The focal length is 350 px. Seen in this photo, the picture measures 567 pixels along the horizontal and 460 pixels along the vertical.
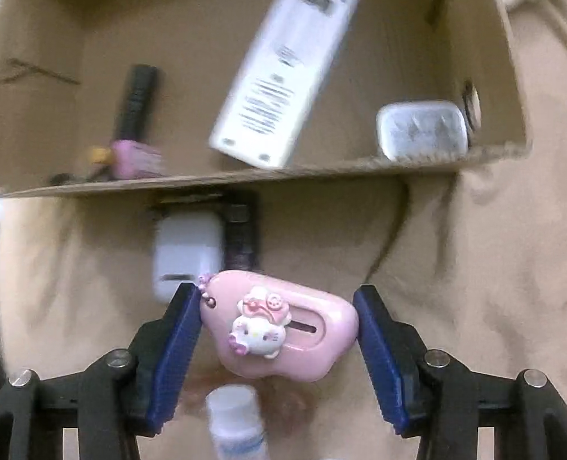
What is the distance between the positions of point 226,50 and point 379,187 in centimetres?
13.9

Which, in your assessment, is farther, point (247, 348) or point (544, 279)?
point (544, 279)

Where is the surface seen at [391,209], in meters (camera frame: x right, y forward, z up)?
(0.059, 0.183, 0.011)

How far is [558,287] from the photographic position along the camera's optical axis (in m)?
0.144

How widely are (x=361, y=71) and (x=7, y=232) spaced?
36.2cm

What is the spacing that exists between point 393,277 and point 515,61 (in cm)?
12.1

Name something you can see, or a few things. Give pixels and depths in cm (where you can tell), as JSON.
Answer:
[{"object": "pink Hello Kitty case", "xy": [280, 333], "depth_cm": 10.7}, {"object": "white remote", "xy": [283, 74], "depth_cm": 18.7}, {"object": "cardboard box", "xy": [226, 175]}, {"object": "pink bottle", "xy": [136, 159], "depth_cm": 19.7}, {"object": "white adapter", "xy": [421, 130], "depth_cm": 15.3}]

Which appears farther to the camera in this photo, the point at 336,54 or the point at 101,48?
the point at 101,48

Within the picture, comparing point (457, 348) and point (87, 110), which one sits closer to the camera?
point (457, 348)

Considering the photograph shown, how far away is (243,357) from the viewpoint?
11.1 centimetres

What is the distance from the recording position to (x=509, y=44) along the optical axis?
0.275ft

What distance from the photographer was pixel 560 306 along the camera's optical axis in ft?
0.467

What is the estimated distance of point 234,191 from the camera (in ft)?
0.676

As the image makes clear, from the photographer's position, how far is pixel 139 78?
0.704 feet

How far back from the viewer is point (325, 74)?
19.6 centimetres

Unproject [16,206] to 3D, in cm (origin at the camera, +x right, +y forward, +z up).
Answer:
(-27.5, 27.9, 1.8)

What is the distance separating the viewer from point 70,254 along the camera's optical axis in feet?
0.791

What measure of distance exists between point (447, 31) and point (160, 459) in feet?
1.043
